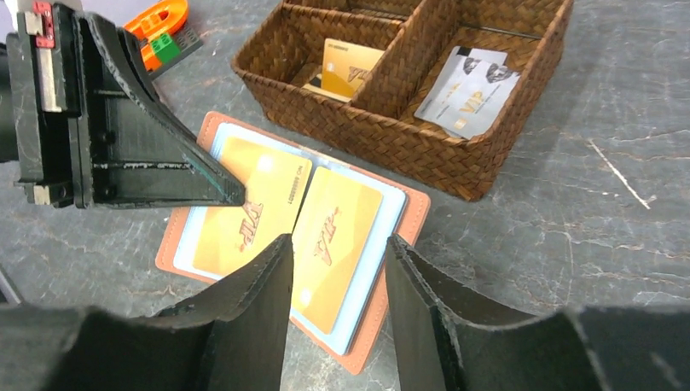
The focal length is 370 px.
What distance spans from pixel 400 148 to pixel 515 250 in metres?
0.116

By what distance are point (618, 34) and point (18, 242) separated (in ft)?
2.304

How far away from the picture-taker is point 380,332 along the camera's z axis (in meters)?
0.278

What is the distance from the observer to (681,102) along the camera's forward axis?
291 mm

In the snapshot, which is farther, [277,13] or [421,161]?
[277,13]

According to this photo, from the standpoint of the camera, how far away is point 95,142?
19.2 centimetres

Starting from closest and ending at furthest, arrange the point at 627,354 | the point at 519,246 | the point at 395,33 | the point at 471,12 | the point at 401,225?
the point at 627,354 < the point at 401,225 < the point at 519,246 < the point at 395,33 < the point at 471,12

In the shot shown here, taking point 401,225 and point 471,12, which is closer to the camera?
point 401,225

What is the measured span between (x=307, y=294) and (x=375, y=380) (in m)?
0.099

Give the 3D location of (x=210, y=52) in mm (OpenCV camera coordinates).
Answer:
(-191, -203, 522)

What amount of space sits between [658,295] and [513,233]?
94 millimetres

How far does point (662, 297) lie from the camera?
0.237 meters

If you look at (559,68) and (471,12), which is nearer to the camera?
(559,68)

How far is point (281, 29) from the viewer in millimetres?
399

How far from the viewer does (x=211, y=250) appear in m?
0.227

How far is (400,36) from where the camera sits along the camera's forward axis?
306mm

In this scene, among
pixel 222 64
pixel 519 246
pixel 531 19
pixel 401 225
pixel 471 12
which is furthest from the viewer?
pixel 222 64

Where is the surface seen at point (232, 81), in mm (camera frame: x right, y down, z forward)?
(-145, -147, 475)

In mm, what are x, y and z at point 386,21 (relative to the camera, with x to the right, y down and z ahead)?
(36, -150, 319)

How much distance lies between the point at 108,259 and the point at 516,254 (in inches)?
15.90

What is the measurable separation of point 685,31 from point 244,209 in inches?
15.61

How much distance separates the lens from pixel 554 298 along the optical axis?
0.254 meters

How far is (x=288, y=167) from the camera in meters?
0.229
